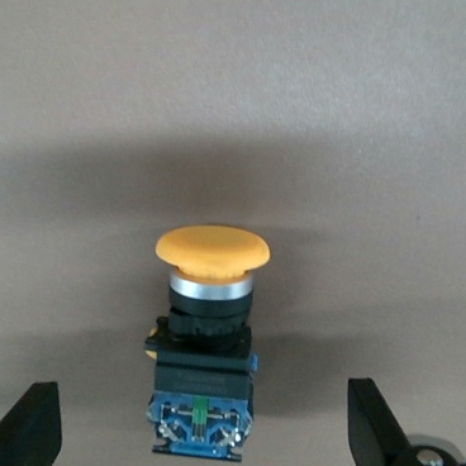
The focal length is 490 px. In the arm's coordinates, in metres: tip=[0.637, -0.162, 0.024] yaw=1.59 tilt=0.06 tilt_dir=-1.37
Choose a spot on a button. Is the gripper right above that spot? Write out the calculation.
Button: at (208, 322)
Spot straight below the gripper: (205, 381)
Error right in the image ≈ 0.001 m
Error up in the image ≈ 0.020 m
Image right, in the arm's axes = (cos(yaw), sin(yaw)) = (cos(1.59), sin(1.59)) = (-0.019, 1.000)
Image up, in the arm's axes = (-sin(yaw), cos(yaw)) = (-1.000, -0.019)
Move = error right × image right + error up × image up = 0.001 × (-0.019, 1.000) + 0.020 × (-1.000, -0.019) = (-0.020, 0.001) m
Goal = tip + move = (0.637, -0.162) + (-0.020, 0.001) = (0.617, -0.161) m
Length of the move = √((-0.020)² + 0.001²) = 0.02002 m
Lined up (within 0.02 m)? 0.02002 ≥ 0.02, so no
